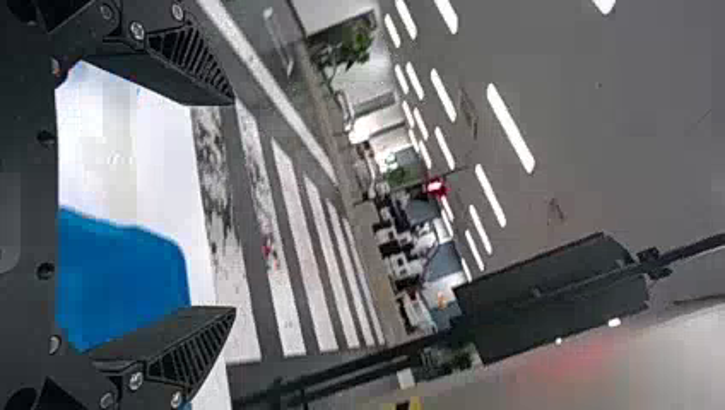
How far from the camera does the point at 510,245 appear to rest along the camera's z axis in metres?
7.056

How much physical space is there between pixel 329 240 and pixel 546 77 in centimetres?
311.5

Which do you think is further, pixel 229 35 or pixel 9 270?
pixel 229 35

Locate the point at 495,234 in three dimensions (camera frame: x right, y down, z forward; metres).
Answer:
(2.727, 0.680, 7.987)

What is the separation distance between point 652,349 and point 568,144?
2.045 m

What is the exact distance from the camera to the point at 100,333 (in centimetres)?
37.8

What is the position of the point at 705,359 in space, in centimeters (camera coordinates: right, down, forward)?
(171.3, 79.6, 188.0)

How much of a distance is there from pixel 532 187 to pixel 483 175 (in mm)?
2279

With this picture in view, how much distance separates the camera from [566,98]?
319.5 cm

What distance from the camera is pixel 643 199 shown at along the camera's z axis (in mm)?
2642

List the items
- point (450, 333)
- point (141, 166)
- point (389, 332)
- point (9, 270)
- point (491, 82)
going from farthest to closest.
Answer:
1. point (389, 332)
2. point (491, 82)
3. point (450, 333)
4. point (141, 166)
5. point (9, 270)

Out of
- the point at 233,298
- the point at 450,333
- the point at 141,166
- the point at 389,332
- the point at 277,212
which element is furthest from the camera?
the point at 389,332

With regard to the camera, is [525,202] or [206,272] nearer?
[206,272]

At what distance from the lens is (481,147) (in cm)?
662.2

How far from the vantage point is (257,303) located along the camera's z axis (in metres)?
2.377

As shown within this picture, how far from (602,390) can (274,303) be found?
6.675 feet

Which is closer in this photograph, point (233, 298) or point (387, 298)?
point (233, 298)

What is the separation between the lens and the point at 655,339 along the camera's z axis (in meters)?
1.954

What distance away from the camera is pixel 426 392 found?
90.41 inches

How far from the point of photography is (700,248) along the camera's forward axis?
1.377 m

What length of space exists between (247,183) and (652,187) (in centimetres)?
292.1

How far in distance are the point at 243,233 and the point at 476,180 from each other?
19.935 ft

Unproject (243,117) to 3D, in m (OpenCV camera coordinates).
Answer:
(-1.144, -0.795, 3.404)
